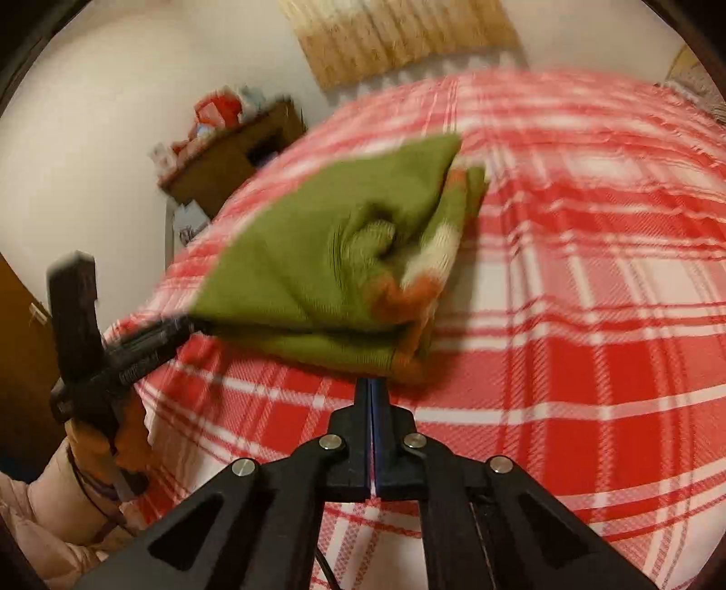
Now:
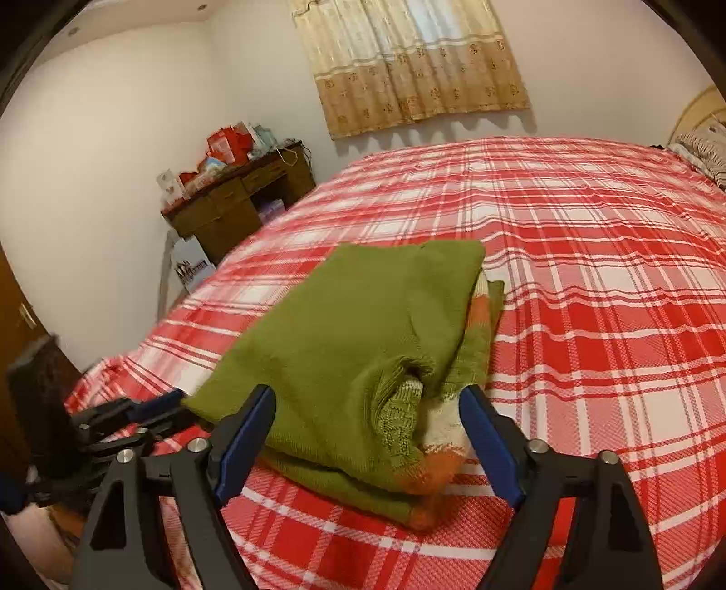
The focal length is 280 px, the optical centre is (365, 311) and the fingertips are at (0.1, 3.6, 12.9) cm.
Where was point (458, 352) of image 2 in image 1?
[435, 210]
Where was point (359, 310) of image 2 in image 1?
[341, 195]
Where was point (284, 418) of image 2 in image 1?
[266, 290]
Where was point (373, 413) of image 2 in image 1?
[341, 248]
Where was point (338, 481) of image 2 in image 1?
[322, 344]
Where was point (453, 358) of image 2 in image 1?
[430, 215]
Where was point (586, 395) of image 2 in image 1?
[578, 253]
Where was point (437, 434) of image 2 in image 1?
[413, 269]
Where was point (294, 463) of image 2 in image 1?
[281, 337]
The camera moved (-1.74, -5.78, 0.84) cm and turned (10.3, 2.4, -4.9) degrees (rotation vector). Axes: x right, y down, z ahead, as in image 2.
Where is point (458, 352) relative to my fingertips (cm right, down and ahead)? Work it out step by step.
Same point in image 1: (435, 210)
Lens distortion: too large to triangulate
Depth by eye ≈ 17.5 cm
Right of the camera ≈ 6.1 cm
Down from the camera ≈ 2.7 cm
From the fingertips = (right, down, depth) - fingertips = (6.1, 2.7, 17.5) - (0.1, 3.6, 12.9) = (6.0, -0.9, 4.6) cm
Between the fingers? no
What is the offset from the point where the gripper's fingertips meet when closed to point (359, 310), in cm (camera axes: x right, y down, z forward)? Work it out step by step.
Same point in image 1: (341, 195)
Lens distortion: too large to triangulate
Depth by eye ≈ 22.5 cm
Right of the camera = (x - centre x) · depth / focal length = (359 - 365) · 22.5 / 280 = -0.5 cm
Down from the camera = (y - centre y) · depth / focal length = (310 - 311) · 22.5 / 280 = -0.1 cm
From the fingertips = (right, down, depth) - fingertips = (-0.5, -0.1, 22.5) - (0.1, 3.6, 12.9) = (-0.6, -3.7, 9.6) cm
Between the fingers? no
